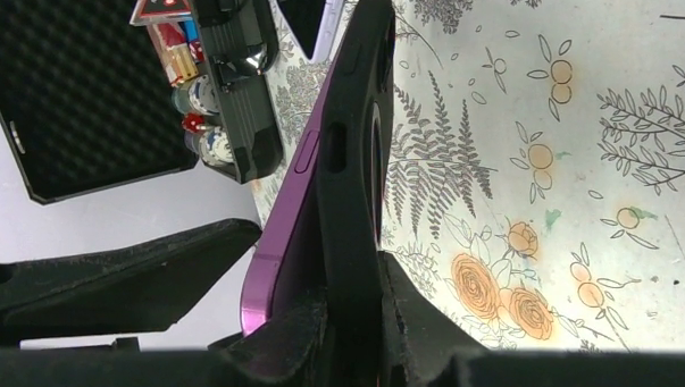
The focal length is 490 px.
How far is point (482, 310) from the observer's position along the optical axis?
27.2cm

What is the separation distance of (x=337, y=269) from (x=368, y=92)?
47mm

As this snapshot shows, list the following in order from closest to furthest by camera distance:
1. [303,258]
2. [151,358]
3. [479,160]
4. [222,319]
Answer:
[151,358]
[303,258]
[479,160]
[222,319]

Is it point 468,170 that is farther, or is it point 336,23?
point 336,23

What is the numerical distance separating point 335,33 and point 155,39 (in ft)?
0.917

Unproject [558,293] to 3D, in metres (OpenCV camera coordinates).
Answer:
(0.096, 0.045, 0.214)

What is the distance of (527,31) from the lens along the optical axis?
0.615ft

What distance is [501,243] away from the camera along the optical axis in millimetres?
239

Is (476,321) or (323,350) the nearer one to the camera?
(323,350)

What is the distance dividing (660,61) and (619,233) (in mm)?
63

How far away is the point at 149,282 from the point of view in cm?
16.4

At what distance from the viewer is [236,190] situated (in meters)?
0.784

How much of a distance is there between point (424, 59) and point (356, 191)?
0.162 metres

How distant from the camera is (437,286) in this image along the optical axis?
0.307 metres

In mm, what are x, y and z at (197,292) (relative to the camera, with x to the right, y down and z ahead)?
(-53, 36, 180)

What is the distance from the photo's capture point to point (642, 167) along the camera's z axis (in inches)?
6.31

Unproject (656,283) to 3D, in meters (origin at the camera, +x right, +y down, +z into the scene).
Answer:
(0.112, 0.032, 0.168)

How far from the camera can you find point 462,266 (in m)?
0.276

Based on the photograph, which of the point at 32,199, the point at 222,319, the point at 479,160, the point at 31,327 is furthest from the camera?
the point at 222,319

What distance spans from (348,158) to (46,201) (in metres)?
0.638

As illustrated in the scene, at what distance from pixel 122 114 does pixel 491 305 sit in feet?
1.782

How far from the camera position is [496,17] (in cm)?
19.9

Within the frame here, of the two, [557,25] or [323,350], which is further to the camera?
[557,25]
